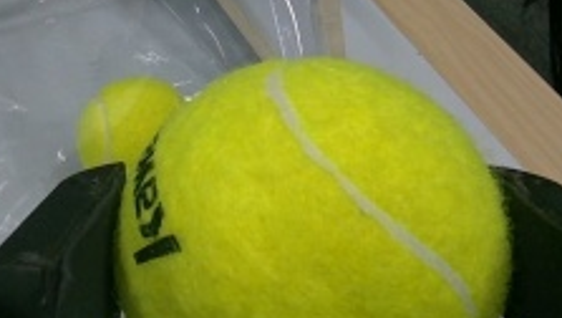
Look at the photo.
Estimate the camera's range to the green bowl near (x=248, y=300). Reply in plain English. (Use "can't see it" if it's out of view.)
can't see it
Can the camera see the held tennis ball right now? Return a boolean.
true
